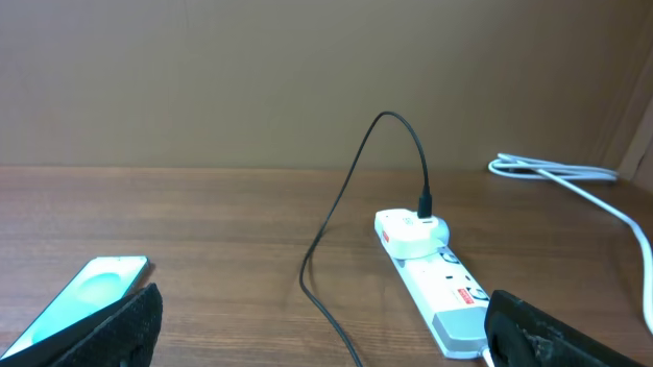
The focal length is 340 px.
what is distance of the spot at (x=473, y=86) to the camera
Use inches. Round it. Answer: Roughly 23 inches
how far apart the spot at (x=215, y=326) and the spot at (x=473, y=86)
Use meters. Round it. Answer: Roughly 0.54 meters
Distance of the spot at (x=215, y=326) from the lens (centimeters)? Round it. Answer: Roughly 31 centimeters
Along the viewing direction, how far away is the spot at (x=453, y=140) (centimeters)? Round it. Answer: Roughly 63 centimeters
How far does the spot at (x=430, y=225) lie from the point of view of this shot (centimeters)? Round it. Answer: Roughly 36 centimeters
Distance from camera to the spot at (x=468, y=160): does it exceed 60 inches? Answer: No
